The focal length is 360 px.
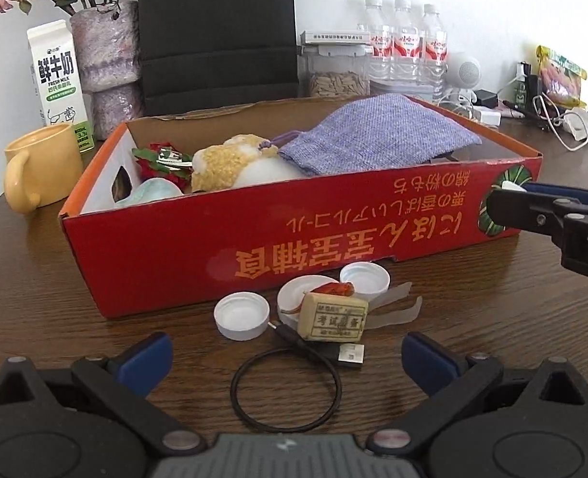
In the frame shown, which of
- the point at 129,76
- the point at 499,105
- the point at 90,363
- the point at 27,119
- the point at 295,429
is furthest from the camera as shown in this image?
the point at 499,105

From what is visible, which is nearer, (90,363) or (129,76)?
(90,363)

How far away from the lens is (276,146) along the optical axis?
0.276 meters

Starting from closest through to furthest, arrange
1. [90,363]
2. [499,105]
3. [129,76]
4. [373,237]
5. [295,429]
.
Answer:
[90,363]
[295,429]
[373,237]
[129,76]
[499,105]

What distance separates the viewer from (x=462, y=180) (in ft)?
0.690

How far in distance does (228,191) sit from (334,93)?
46.2 cm

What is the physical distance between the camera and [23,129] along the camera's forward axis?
0.594 meters

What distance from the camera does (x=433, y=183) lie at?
0.670 feet

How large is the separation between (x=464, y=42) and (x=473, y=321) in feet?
2.349

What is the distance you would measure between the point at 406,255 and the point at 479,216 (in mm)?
65

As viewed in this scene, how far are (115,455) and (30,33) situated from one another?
0.627 metres

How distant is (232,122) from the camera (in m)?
0.373

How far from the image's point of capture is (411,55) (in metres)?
0.604

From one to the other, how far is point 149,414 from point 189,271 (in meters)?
0.130

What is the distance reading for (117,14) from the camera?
1.426 ft

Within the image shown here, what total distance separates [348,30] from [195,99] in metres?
0.328

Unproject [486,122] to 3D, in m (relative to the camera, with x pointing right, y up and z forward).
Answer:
(0.356, 0.217, 0.573)

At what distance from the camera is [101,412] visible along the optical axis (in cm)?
6.9

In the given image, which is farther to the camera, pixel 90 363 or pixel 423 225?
pixel 423 225

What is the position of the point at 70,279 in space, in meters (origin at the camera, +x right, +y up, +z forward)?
(-0.167, -0.029, 0.230)

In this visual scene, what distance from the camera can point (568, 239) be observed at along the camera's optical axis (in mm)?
103

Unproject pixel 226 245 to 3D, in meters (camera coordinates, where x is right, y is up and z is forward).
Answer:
(-0.035, -0.003, 0.187)

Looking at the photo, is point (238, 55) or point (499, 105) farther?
point (499, 105)
